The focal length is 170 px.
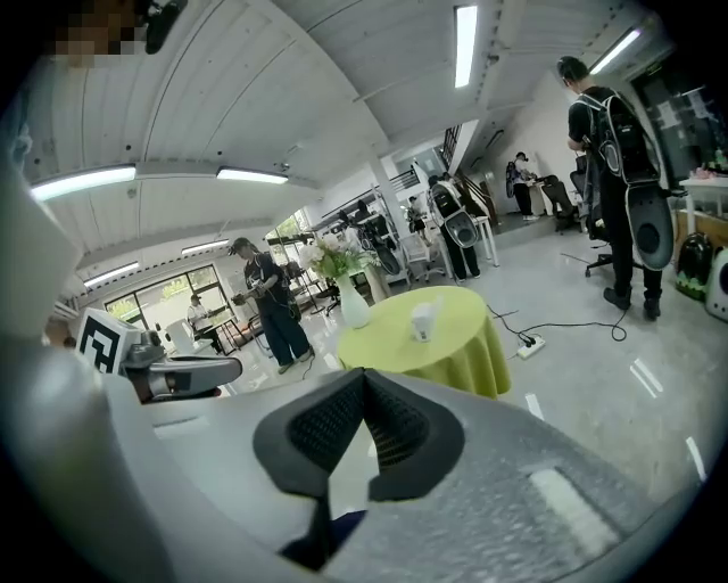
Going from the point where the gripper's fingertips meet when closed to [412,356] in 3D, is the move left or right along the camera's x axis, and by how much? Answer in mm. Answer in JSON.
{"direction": "right", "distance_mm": 113}

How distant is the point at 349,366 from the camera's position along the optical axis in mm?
420

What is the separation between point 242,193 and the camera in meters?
2.547

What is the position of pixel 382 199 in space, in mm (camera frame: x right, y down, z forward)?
(369, -1736, 3253)

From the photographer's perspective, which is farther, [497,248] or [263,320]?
[497,248]

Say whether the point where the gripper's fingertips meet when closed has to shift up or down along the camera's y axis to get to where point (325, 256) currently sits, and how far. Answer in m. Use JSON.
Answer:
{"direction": "up", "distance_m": 0.143}

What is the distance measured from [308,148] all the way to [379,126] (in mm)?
1163

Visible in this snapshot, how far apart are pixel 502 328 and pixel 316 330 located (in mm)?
2429

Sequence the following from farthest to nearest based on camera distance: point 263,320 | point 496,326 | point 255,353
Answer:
point 255,353 > point 263,320 > point 496,326

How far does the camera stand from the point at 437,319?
463 millimetres

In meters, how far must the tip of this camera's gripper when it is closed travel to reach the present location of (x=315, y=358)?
1.958

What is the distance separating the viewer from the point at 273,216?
4267 millimetres

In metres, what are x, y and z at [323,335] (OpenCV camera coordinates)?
(-0.587, 0.710, 2.388)

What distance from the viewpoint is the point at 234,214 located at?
3.128 meters

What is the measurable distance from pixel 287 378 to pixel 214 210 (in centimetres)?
331.0

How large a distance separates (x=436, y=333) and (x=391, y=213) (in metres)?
3.326

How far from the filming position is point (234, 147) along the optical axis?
1.511 meters

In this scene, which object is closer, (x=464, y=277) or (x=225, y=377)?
(x=225, y=377)

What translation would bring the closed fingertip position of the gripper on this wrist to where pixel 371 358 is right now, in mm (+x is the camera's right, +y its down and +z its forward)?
(24, 128, 306)

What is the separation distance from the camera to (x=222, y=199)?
238.7 centimetres

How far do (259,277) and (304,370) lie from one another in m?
1.110

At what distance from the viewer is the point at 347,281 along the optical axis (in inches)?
23.33

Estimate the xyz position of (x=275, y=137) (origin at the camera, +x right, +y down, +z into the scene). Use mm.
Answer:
(-1176, -1975, 1712)

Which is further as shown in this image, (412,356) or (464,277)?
(464,277)

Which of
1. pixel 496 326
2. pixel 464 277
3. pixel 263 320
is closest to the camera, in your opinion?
pixel 496 326

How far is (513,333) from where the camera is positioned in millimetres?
982

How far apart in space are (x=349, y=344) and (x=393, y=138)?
3789mm
